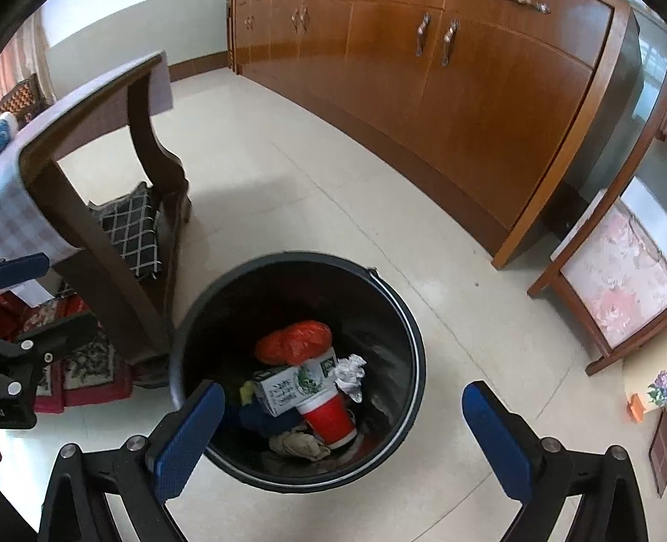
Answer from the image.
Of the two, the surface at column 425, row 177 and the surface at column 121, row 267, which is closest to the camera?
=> the surface at column 121, row 267
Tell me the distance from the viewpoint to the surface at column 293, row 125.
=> 1.056 m
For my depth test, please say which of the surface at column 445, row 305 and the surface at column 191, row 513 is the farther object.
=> the surface at column 445, row 305
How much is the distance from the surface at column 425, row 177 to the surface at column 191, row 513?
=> 0.959 m
